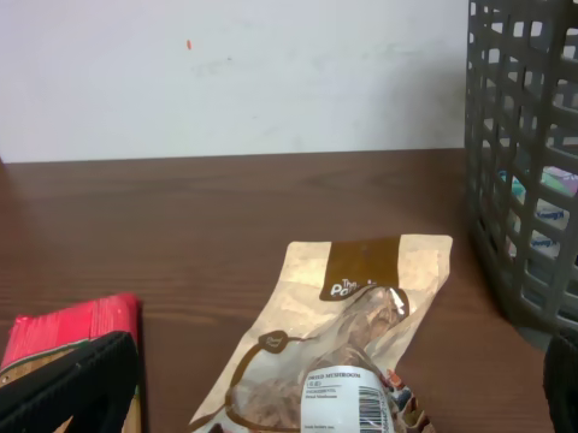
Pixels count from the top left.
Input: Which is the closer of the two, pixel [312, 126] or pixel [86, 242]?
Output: pixel [86, 242]
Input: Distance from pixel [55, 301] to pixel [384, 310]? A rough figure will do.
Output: around 0.31 meters
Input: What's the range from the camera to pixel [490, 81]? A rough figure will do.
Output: around 0.29 meters
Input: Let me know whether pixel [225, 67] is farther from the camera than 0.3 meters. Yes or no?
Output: yes
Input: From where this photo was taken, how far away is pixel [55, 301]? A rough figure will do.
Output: around 0.38 meters
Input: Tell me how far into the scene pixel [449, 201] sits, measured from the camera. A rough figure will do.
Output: around 0.46 meters
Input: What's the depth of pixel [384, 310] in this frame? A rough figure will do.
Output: around 0.27 meters
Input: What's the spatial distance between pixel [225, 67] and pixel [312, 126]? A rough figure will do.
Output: around 0.15 meters
